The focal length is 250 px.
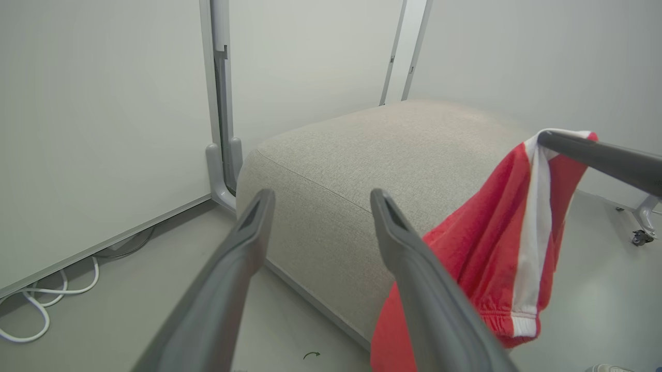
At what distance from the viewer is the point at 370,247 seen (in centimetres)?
36.5

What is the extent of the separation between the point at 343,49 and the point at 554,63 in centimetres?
91.0

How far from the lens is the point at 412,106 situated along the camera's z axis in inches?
34.61

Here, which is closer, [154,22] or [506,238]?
[506,238]

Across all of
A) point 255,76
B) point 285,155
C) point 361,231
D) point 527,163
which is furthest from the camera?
point 255,76

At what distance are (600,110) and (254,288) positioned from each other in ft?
4.875

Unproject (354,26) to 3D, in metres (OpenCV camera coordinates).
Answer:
(0.096, -0.632, 1.038)

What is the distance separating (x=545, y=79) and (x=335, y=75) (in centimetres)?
92.6

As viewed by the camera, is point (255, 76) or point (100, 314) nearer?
point (100, 314)

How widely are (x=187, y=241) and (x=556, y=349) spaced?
969 millimetres

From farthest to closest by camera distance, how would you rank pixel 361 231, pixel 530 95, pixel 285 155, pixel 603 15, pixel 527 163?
pixel 530 95
pixel 603 15
pixel 285 155
pixel 361 231
pixel 527 163

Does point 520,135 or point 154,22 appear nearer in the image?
point 154,22

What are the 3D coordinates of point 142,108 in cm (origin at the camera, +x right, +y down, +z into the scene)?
(-41.6, -15.4, 54.5)

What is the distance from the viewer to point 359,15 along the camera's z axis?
3.423 ft

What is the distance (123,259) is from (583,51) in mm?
1753

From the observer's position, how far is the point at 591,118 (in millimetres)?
1037

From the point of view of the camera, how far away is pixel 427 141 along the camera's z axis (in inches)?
22.44

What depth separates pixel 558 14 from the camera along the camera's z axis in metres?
0.969

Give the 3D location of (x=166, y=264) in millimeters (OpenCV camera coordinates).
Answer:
(-423, 223, 638)

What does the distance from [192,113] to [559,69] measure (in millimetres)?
1425

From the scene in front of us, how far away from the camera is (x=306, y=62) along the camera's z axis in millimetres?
909

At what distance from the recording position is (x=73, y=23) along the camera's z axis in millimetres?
404

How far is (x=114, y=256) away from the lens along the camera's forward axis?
631 millimetres
